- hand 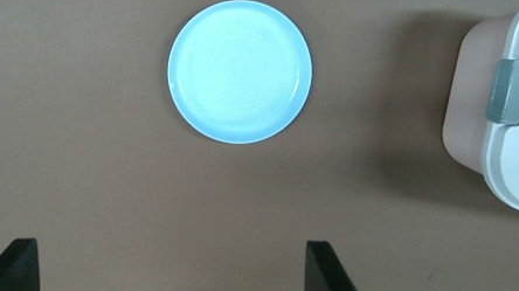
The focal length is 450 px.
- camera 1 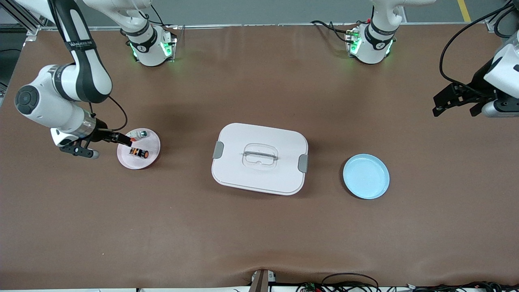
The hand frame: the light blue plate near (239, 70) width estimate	18.7 cm
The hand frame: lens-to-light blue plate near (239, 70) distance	60.1 cm
